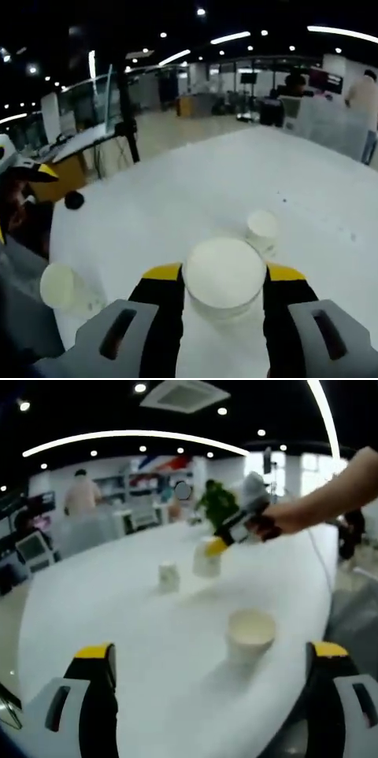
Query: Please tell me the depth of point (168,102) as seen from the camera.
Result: Estimated at 5251 mm.
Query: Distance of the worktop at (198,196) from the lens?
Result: Close to 418 mm.
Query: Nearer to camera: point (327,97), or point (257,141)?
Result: Point (257,141) is closer.
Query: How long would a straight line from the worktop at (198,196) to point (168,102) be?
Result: About 5746 mm.
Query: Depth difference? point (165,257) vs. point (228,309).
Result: It's 210 mm deeper.
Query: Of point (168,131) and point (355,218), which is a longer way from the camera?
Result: Point (168,131) is the farther one.
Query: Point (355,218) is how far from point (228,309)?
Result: Looks like 434 mm.
